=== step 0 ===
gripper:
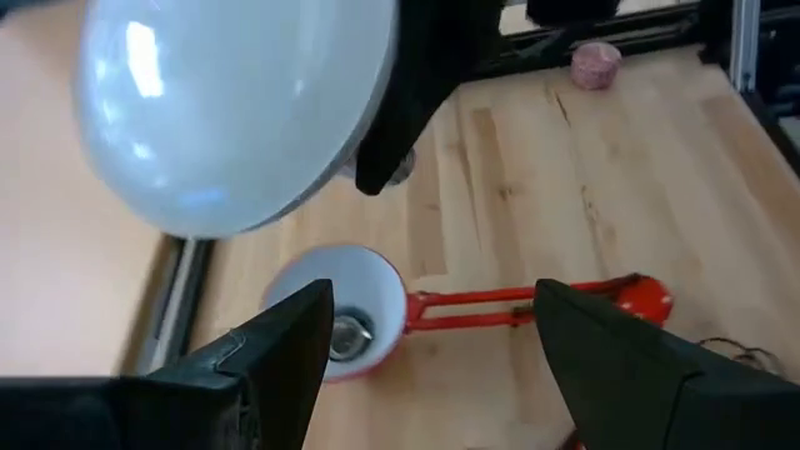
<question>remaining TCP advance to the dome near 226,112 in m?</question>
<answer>0.009 metres</answer>
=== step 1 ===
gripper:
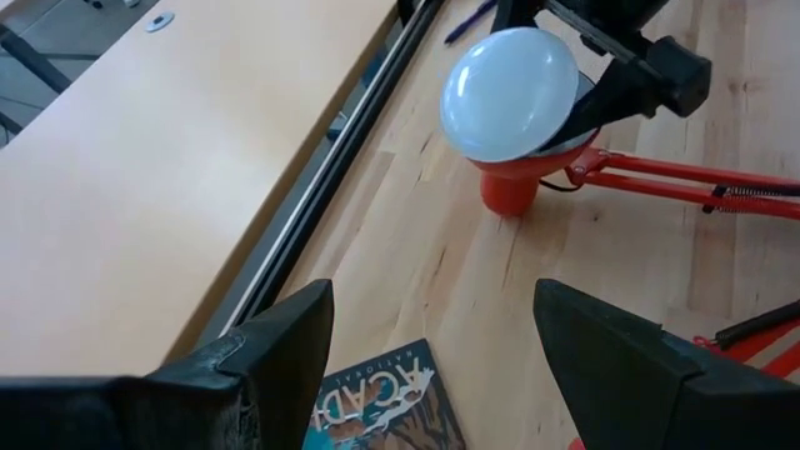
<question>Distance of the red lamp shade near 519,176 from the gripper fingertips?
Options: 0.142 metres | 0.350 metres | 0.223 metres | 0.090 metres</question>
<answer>0.223 metres</answer>
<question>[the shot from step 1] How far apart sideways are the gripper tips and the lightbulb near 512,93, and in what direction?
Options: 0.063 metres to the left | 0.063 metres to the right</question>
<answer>0.063 metres to the right</answer>
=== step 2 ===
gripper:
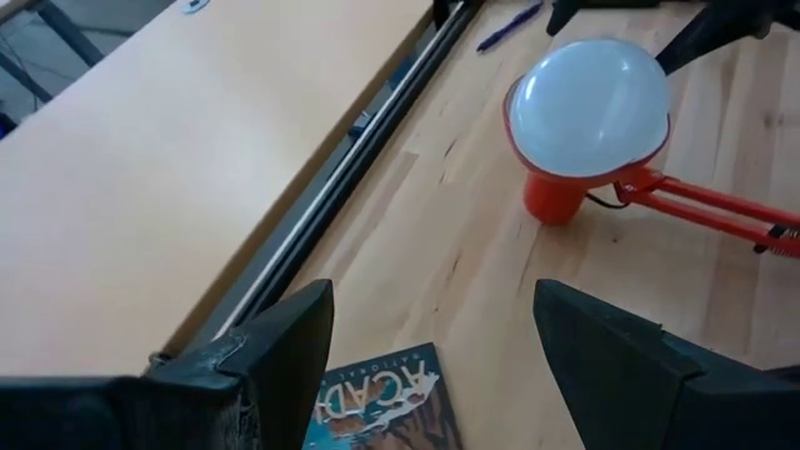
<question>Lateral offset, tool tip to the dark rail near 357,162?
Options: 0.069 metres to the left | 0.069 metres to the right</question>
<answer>0.069 metres to the left</answer>
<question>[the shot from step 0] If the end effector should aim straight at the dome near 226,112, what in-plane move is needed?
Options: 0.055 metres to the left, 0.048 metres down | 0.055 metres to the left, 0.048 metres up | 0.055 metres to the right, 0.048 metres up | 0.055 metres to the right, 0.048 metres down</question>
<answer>0.055 metres to the left, 0.048 metres up</answer>
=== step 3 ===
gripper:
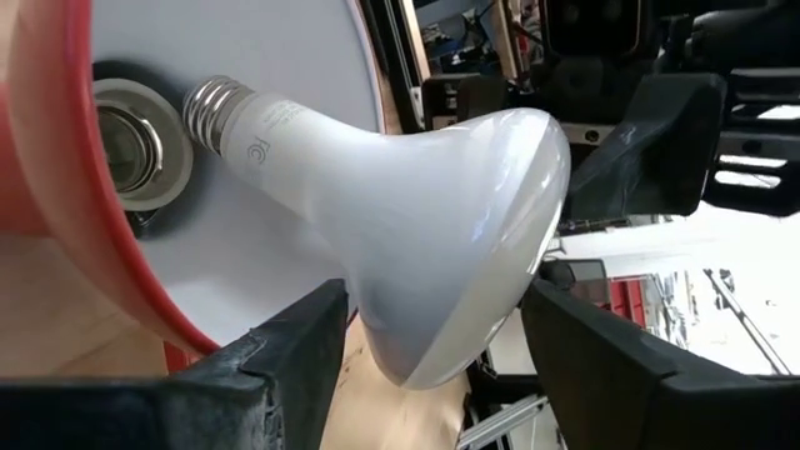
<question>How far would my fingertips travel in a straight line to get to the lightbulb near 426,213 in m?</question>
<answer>0.027 metres</answer>
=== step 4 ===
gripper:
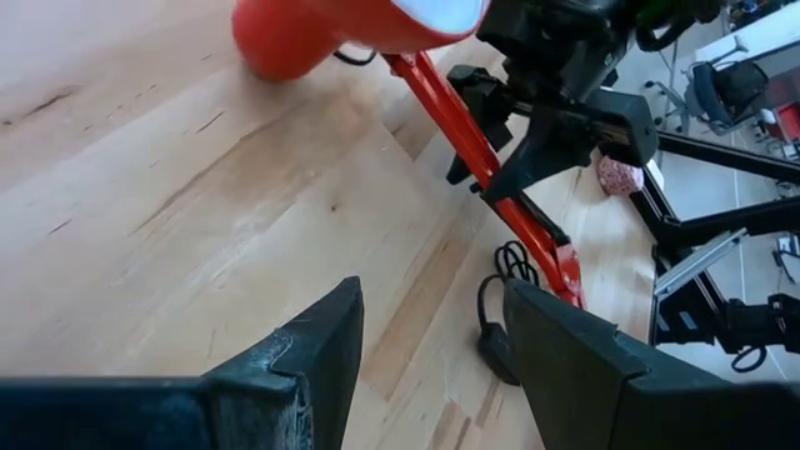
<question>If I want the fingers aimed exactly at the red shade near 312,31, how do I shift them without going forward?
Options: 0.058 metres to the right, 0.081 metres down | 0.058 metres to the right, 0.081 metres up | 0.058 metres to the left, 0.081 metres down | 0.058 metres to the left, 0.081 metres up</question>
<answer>0.058 metres to the left, 0.081 metres up</answer>
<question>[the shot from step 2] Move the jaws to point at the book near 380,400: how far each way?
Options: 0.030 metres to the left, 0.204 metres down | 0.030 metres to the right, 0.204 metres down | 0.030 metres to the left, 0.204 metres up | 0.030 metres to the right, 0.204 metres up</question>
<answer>0.030 metres to the left, 0.204 metres down</answer>
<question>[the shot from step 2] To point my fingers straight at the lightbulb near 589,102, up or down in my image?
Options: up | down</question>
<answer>up</answer>
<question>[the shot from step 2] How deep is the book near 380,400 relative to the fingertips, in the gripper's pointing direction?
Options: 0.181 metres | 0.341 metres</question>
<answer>0.181 metres</answer>
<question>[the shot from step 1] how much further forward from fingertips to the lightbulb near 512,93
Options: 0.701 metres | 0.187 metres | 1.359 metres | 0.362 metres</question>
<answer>0.187 metres</answer>
